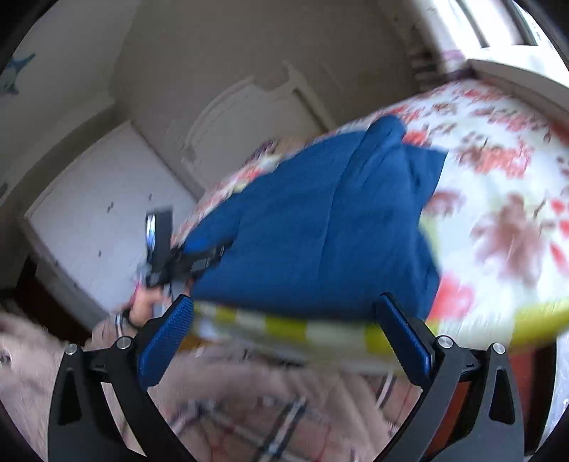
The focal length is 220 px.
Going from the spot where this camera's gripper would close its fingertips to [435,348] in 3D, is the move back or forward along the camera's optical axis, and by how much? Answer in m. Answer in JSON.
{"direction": "back", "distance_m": 0.066}

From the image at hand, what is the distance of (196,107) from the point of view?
1.603 m

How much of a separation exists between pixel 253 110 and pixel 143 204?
5.400ft

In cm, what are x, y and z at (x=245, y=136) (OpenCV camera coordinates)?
(-33.4, -80.9, 164.3)

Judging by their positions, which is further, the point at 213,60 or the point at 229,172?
the point at 229,172

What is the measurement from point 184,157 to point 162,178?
18.21 inches

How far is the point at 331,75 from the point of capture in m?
1.078

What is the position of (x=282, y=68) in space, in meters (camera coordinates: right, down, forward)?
(-0.029, -1.111, 1.142)

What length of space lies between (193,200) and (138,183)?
0.739 metres

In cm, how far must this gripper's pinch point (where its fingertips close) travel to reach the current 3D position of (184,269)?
25.2

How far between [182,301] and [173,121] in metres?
2.348

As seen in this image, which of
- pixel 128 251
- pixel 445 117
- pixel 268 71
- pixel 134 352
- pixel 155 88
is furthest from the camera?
pixel 128 251

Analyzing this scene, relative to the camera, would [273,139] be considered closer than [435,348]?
No

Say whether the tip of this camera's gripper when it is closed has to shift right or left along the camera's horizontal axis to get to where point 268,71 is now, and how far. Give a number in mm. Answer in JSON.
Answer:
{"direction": "left", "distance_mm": 126}

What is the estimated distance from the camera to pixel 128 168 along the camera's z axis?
2.001 meters

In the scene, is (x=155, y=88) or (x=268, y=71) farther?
(x=155, y=88)

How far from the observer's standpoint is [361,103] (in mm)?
1150

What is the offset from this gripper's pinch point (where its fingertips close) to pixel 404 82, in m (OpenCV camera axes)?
(0.700, -0.951, 0.797)

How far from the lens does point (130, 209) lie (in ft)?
6.549

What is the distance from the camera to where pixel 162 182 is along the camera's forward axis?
2.292 meters

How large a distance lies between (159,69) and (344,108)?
175.9 cm

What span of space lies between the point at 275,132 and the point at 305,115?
27.8cm

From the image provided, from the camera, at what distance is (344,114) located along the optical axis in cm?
124.6

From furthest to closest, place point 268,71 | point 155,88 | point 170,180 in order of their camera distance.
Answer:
1. point 170,180
2. point 155,88
3. point 268,71

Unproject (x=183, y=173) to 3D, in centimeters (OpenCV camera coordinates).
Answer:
(-121.8, -73.7, 231.4)

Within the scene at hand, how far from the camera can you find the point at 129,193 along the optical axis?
1.996 metres

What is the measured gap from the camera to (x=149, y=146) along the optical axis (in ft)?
7.176
